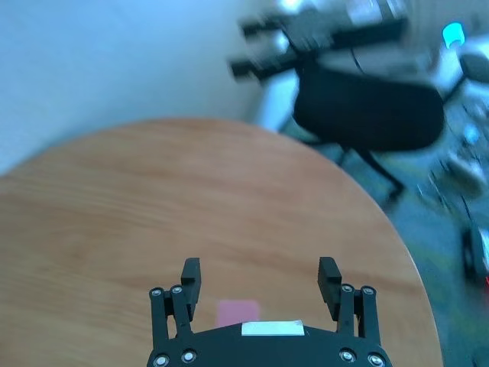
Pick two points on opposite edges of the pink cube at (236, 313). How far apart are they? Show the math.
True size ≈ 4.3 cm
Opposite edges: (217, 313), (259, 313)
Size in the image = 259 - 217 = 42 px
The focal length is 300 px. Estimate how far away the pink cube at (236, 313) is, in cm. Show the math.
Distance = focal length · true size / size in the image = 300 · 4.3 / 42 = 30.7 cm
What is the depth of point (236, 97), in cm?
104.5
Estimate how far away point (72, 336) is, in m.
0.29
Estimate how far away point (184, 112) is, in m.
0.80
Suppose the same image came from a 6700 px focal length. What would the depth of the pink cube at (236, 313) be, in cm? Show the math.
Distance = focal length · true size / size in the image = 6700 · 4.3 / 42 = 686.0 cm
